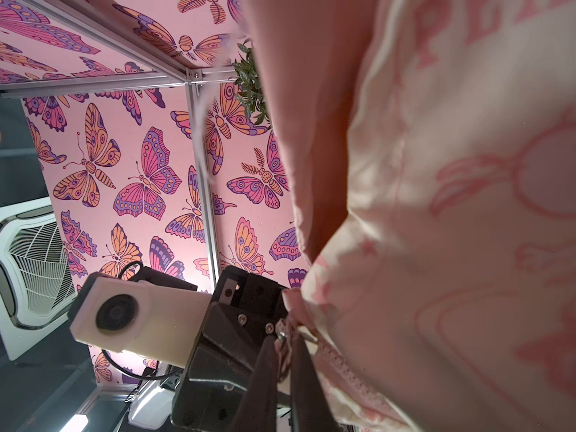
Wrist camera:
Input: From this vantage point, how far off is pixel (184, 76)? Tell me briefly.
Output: Pixel (184, 76) sits about 60.6 cm away.
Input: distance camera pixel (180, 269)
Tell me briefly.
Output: About 81.3 cm.
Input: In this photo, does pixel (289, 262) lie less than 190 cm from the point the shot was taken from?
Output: yes
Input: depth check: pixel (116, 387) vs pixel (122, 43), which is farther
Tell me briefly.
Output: Probably pixel (116, 387).
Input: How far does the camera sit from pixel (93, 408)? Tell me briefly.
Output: Close to 90.5 cm.
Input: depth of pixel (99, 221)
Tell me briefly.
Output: 79.4 cm from the camera.
